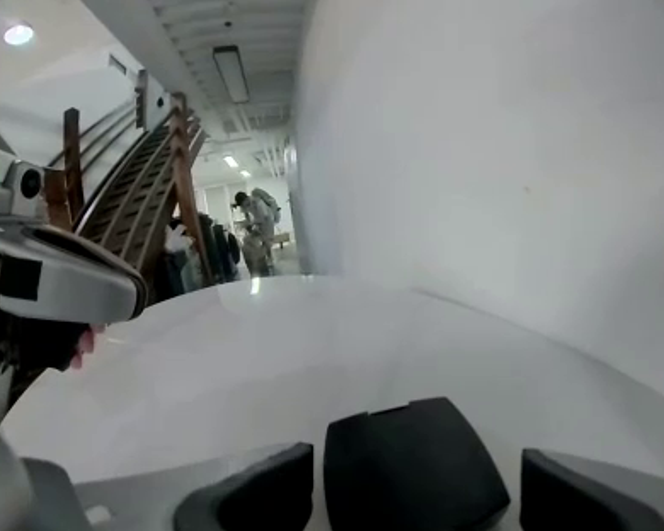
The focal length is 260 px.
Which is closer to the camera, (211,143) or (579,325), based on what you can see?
(579,325)

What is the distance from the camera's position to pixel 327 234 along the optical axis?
138.5 cm

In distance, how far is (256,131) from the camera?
4062 mm

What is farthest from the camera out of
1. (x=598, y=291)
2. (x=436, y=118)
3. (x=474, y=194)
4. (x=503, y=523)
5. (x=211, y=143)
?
(x=211, y=143)

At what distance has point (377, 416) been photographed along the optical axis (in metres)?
0.110

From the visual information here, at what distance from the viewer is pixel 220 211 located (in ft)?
14.458

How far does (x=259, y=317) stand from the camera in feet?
1.080

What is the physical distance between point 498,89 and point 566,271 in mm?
193

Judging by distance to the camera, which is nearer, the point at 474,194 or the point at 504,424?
the point at 504,424

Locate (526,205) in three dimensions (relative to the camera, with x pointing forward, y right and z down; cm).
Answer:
(18.9, 16.7, -6.3)

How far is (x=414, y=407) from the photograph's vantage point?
11.4cm

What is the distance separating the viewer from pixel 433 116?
0.327 meters

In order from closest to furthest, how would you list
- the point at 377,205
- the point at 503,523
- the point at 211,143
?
1. the point at 503,523
2. the point at 377,205
3. the point at 211,143

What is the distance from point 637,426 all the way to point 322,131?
1.371m

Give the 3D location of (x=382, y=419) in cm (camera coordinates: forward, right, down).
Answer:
(10.9, 2.1, 7.4)

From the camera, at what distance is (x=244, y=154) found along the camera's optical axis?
4353mm

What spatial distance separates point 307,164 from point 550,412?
203.4cm

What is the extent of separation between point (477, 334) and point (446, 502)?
0.165 meters

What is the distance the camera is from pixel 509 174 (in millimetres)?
205

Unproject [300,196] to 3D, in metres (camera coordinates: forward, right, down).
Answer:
(2.667, -0.321, -0.679)

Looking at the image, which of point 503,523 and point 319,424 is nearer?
point 503,523

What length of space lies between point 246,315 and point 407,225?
0.297 meters

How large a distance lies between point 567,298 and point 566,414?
10.4cm
